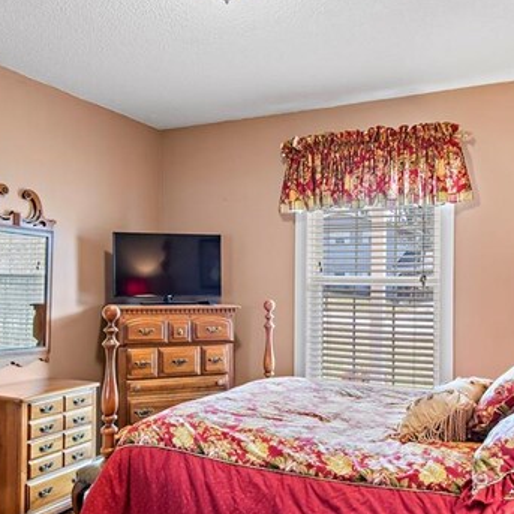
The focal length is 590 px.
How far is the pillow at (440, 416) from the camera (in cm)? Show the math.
Edge pixels: (403, 416), (471, 416)
Physical size ≈ 24.7 cm
Size in the image = 471 - 403 = 68 px
Depth = focal length × physical size / size in the image = 590 × 24.7 / 68 = 214.3 cm
